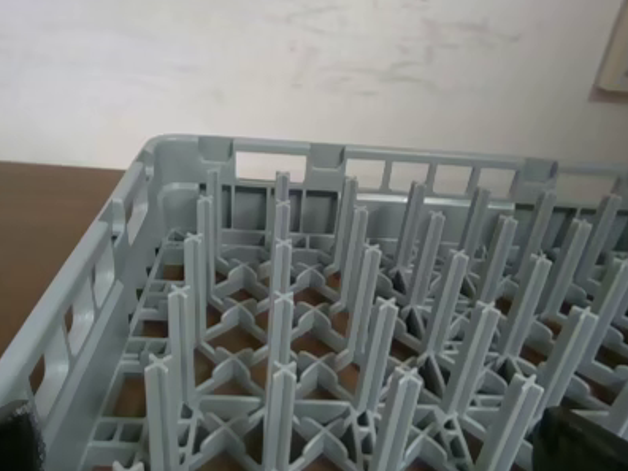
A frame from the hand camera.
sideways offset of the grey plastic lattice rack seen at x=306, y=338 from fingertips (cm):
right by 1.3
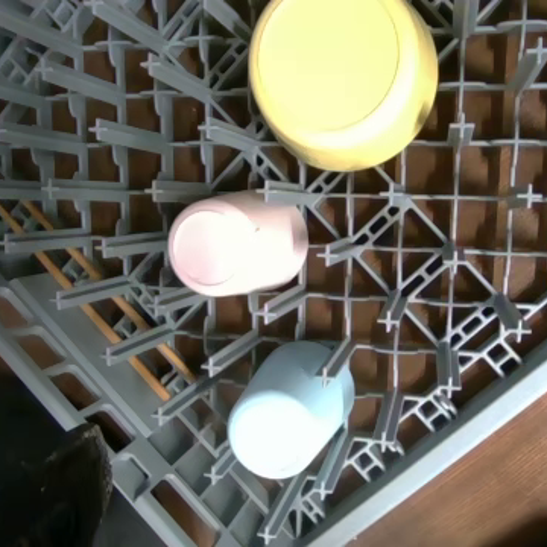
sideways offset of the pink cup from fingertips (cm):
left by 6.0
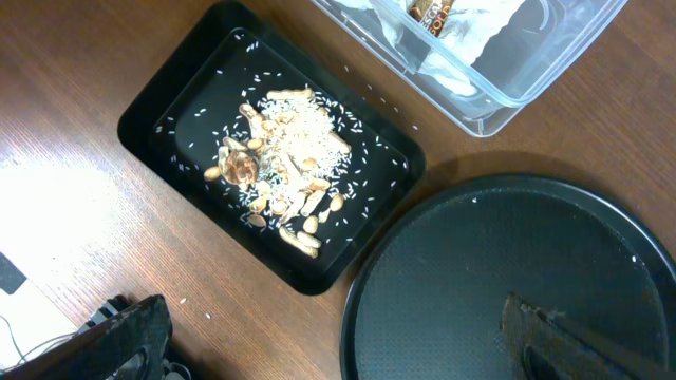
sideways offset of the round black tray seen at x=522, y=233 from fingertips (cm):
right by 19.8
